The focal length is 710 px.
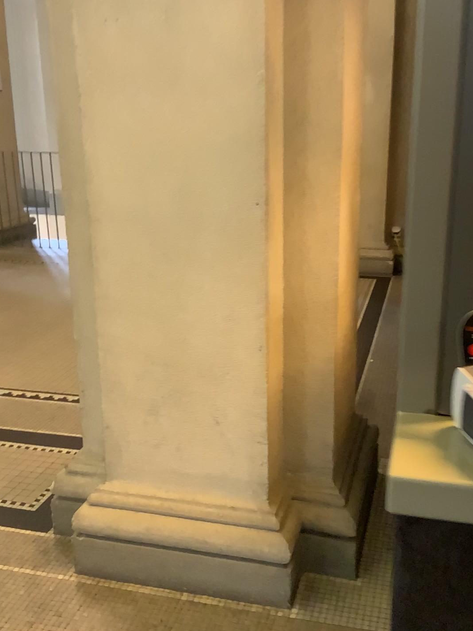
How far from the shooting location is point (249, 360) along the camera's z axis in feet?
6.75

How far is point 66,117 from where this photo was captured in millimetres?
2211

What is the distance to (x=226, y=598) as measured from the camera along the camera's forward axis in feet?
7.22

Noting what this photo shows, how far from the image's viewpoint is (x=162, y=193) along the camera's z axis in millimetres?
1989

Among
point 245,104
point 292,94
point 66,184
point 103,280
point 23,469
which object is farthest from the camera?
point 23,469

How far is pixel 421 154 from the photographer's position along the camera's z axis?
99 centimetres

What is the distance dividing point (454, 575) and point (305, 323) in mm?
1089

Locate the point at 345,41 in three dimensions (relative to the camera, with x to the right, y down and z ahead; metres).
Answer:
(0.30, -0.75, 1.92)

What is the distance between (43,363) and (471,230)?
3538mm

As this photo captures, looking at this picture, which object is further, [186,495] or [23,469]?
[23,469]

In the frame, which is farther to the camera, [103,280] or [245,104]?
[103,280]

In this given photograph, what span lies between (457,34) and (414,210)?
0.80ft

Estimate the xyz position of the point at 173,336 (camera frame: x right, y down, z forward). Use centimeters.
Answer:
(-19, 6, 211)

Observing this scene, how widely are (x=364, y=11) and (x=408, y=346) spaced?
4.03 feet

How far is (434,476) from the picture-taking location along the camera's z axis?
0.93 metres

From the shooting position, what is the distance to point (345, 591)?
223cm

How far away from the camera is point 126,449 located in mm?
2284

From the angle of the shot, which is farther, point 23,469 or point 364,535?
point 23,469

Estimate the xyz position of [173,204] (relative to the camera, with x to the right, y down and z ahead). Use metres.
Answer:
(-0.18, -0.31, 1.99)

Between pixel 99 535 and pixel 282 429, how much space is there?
0.67 meters

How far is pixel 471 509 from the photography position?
92 cm

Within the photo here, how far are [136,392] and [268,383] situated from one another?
414mm

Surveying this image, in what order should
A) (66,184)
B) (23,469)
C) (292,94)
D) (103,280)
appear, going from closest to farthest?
(292,94) < (103,280) < (66,184) < (23,469)
